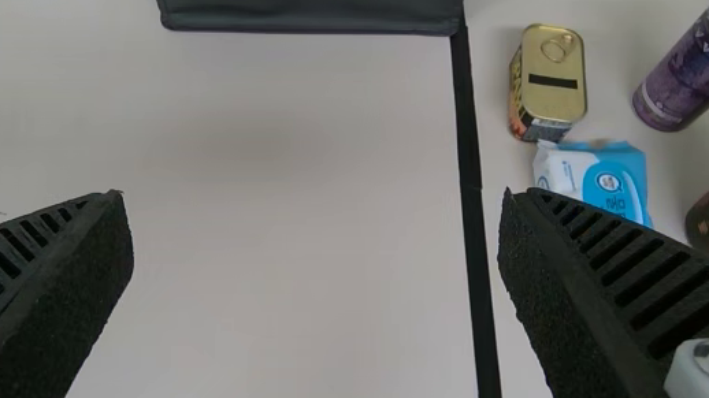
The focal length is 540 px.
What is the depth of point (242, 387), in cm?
40.2
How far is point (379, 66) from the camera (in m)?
0.529
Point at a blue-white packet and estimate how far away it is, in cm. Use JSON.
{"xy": [604, 177], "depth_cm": 42.3}
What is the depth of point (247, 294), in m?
0.432
